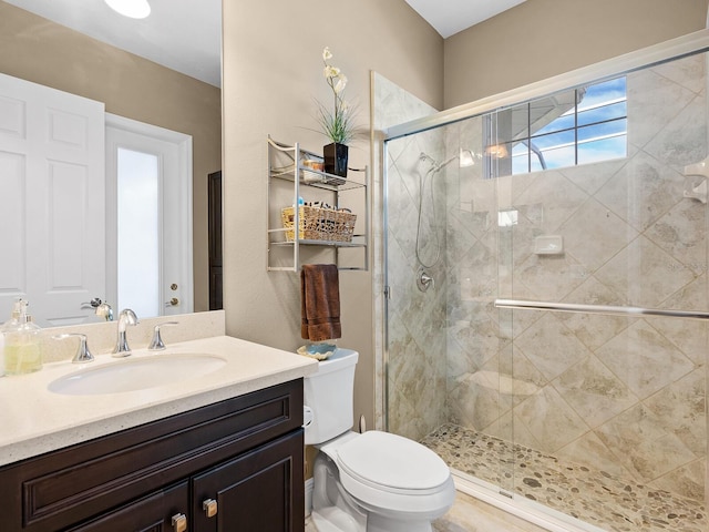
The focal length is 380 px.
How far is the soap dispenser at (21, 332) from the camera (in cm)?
99.3
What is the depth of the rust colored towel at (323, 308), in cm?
167.5
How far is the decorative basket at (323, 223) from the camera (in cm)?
163.3
